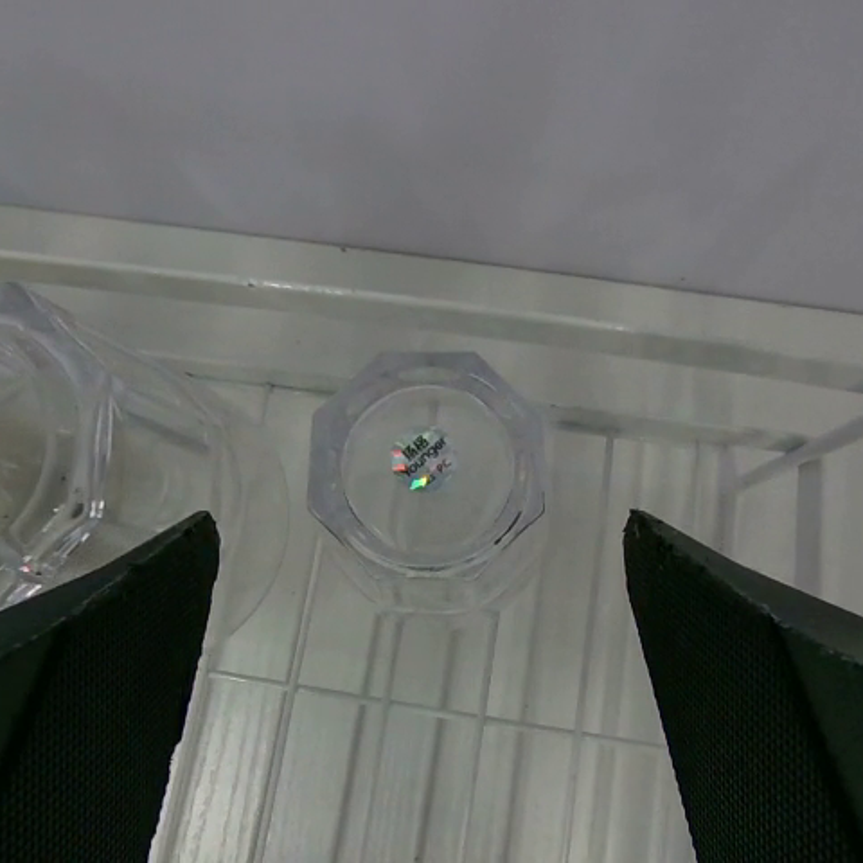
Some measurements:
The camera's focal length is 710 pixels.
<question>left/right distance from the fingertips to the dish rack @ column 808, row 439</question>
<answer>Right: 5.5 in.</answer>
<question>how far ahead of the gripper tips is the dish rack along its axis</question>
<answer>3.1 in.</answer>
